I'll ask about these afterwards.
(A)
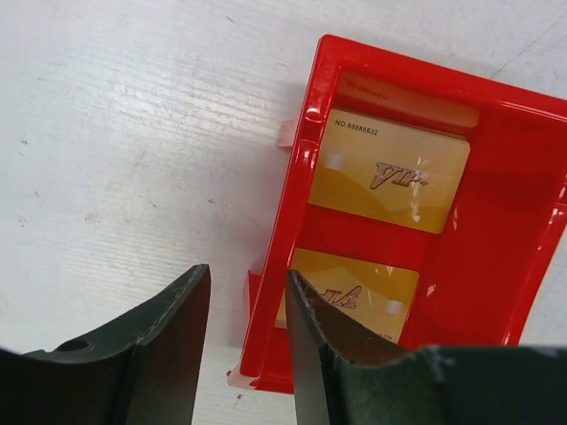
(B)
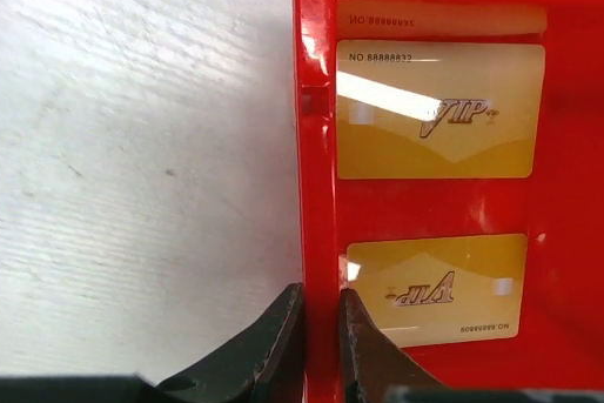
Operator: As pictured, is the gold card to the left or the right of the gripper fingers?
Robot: right
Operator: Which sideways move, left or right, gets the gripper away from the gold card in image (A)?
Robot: left
